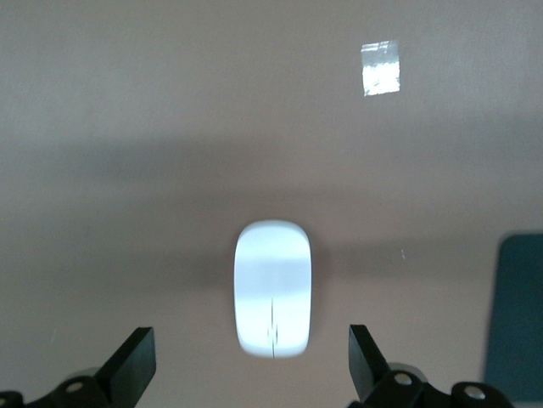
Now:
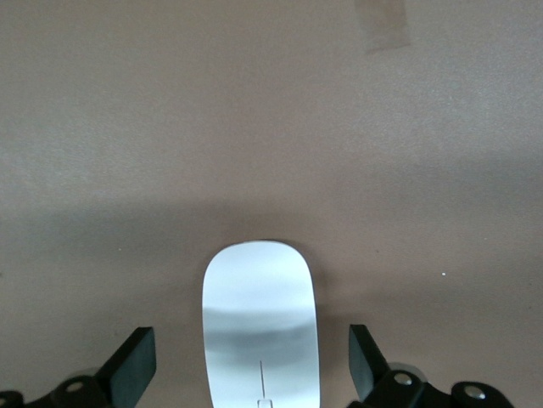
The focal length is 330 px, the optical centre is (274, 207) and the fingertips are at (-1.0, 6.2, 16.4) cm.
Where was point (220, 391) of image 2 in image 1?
[243, 319]
